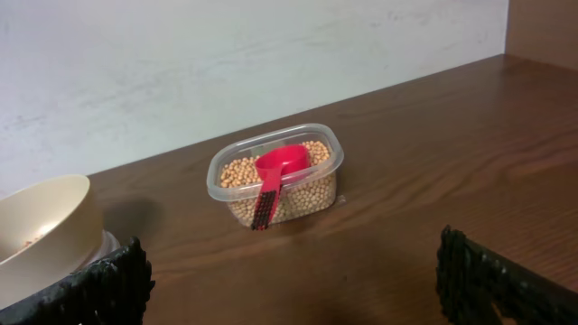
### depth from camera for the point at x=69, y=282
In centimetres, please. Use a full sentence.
The distance between the lens and the point at x=69, y=282 is 7.0 cm.

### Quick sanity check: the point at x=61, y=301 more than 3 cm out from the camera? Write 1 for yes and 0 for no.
1

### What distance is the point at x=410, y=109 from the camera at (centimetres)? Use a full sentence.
From where the picture was taken, the point at x=410, y=109 is about 50.9 cm away.

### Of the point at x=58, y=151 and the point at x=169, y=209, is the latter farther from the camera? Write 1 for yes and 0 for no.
0

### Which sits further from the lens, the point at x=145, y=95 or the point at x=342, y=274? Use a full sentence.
Between the point at x=145, y=95 and the point at x=342, y=274, the one that lies farther from the camera is the point at x=145, y=95.

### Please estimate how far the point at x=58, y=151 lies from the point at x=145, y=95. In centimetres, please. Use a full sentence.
The direct distance between the point at x=58, y=151 and the point at x=145, y=95 works out to 21.9 cm.

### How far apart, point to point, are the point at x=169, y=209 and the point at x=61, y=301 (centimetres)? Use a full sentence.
A string stretched from the point at x=169, y=209 to the point at x=61, y=301 would measure 39.5 cm.

